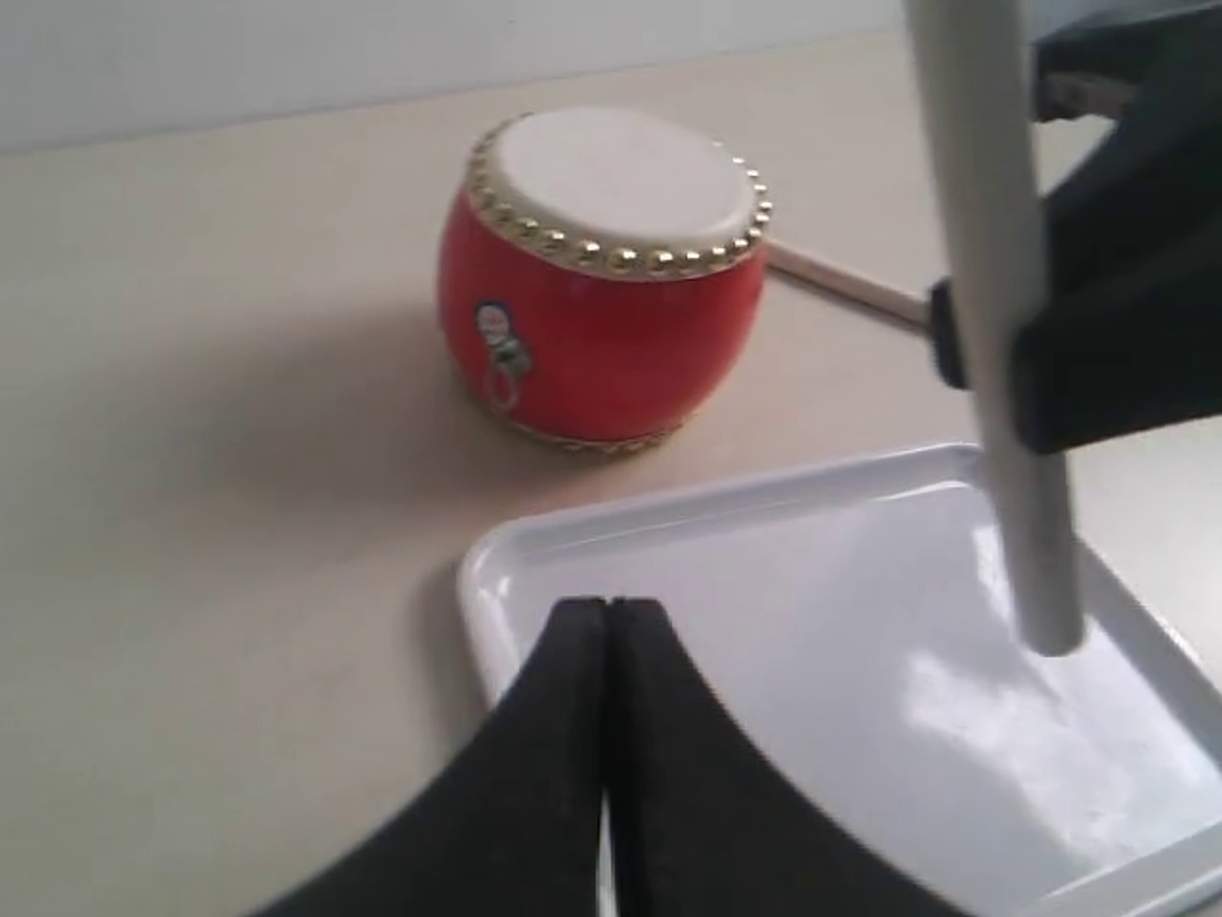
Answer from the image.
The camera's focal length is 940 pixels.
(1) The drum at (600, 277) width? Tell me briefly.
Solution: About 12.8 cm.
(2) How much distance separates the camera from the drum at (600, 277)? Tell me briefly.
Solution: I'd estimate 33.9 cm.
